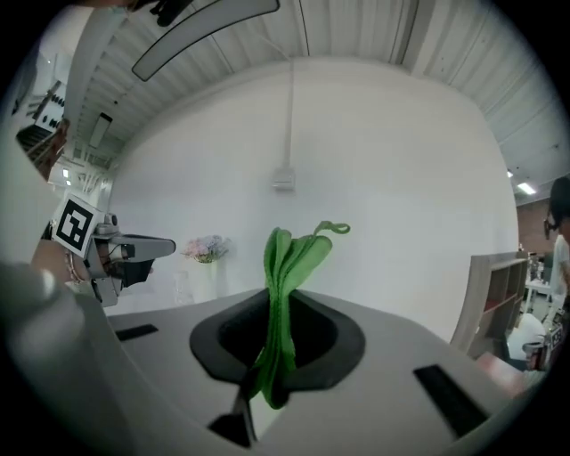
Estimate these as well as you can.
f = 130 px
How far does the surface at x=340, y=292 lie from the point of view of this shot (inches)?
Looks like 18.6 in.
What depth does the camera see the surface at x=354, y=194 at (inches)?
19.8 in or so.
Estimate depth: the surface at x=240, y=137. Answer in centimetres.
Roughly 66.8 cm from the viewpoint.
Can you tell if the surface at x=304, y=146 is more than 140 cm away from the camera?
No.
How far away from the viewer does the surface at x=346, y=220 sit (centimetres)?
I'd estimate 49.9 cm.
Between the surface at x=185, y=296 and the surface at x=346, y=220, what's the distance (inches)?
approx 29.2 in
